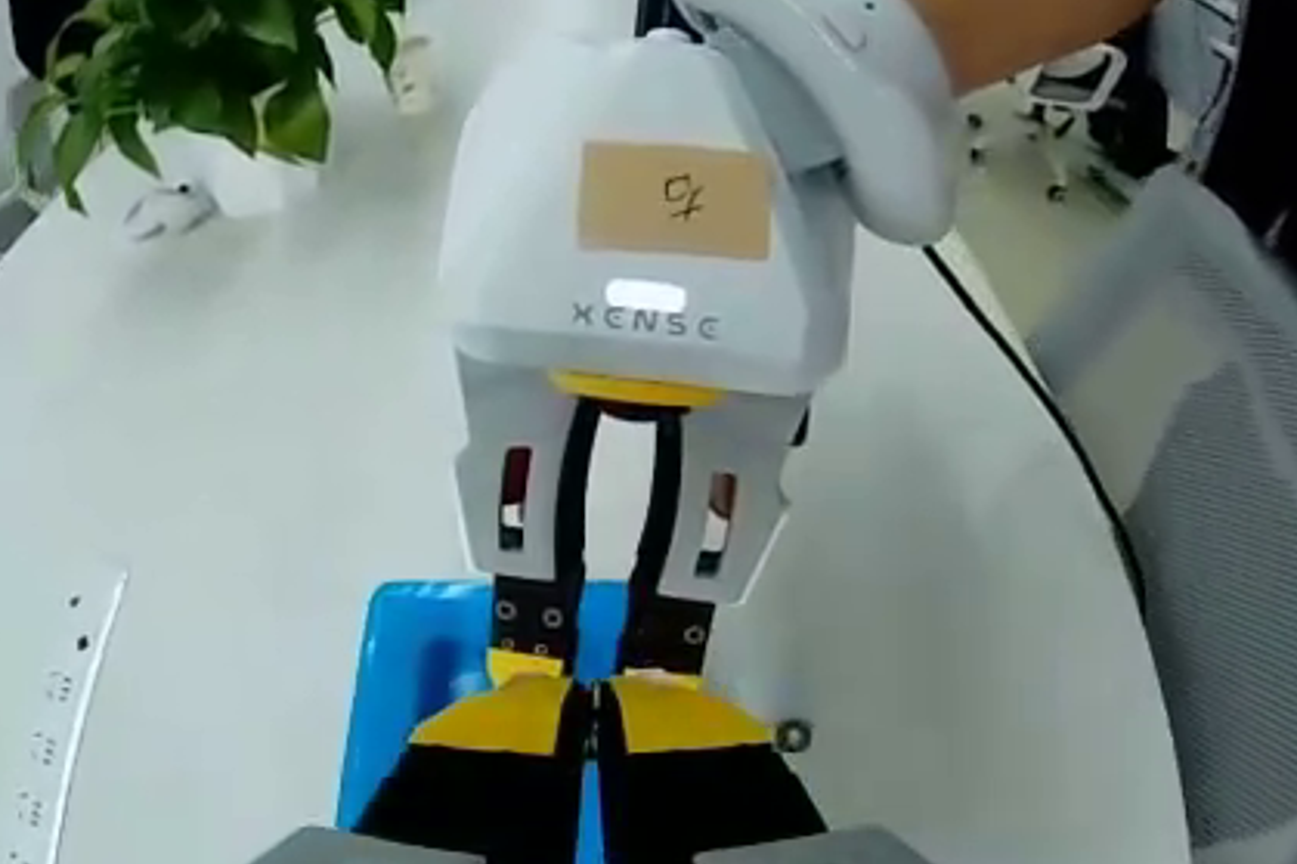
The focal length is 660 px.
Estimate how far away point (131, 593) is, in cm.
30.5
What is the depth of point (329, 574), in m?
0.31
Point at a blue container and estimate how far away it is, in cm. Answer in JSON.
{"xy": [425, 645], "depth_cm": 27.2}
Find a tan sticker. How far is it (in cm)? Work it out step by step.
Position in the image: (651, 196)
Opposite edges: (580, 194), (768, 206)
Size in the image = √((768 - 580)² + (206 - 194)²) = 188 px
Physical size ≈ 2.6 cm
Distance from the camera = focal length × physical size / size in the image = 660 × 2.6 / 188 = 9.1 cm
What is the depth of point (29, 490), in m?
0.36
